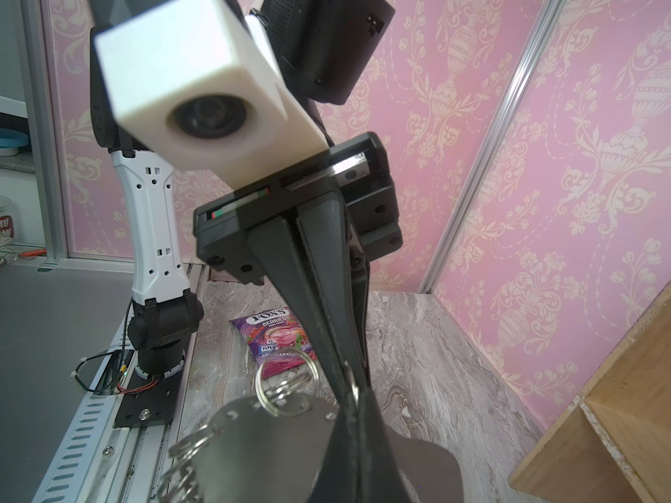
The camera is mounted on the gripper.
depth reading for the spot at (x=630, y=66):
52.7 cm
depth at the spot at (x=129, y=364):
50.1 cm
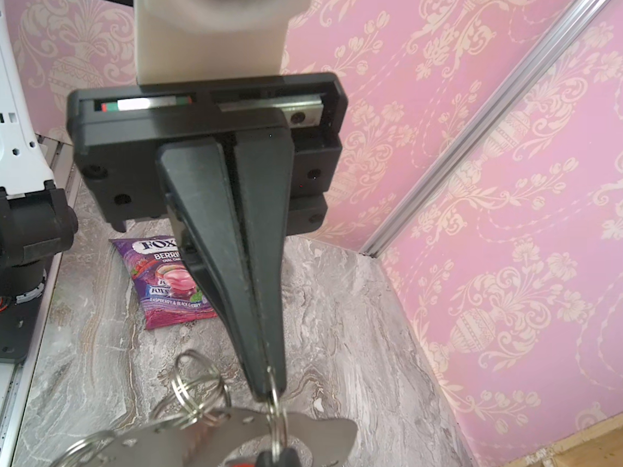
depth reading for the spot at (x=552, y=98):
77.5 cm
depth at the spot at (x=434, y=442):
65.2 cm
